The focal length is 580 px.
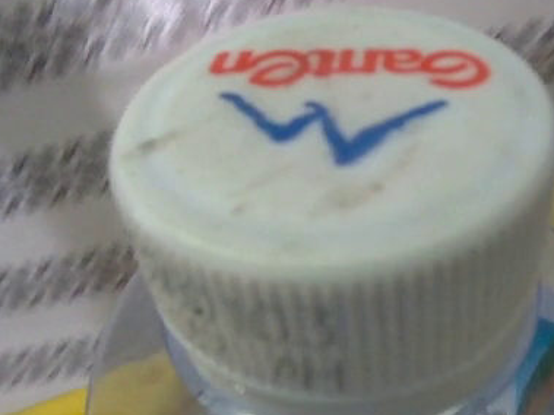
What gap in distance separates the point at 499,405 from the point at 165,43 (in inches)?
19.41

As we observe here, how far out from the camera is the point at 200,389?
0.07 meters

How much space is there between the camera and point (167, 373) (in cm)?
7.8

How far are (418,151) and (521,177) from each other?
1.1 centimetres

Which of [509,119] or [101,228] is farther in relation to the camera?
[101,228]

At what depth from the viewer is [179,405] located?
75mm

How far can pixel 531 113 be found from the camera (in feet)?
0.21

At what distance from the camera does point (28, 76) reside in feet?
1.82

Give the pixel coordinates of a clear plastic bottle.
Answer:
(322, 411)

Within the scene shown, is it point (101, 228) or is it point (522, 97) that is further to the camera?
point (101, 228)

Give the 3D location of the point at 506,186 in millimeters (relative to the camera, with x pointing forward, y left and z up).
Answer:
(58, -24, 2)

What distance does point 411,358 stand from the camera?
6.1cm

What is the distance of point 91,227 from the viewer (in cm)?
66.6

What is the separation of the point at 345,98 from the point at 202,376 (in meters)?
0.04

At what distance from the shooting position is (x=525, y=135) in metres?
0.06

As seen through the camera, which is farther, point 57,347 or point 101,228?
point 57,347

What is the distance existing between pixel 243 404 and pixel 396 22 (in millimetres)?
55

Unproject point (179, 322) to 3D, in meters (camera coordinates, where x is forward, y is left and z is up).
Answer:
(0.068, 0.011, -0.013)
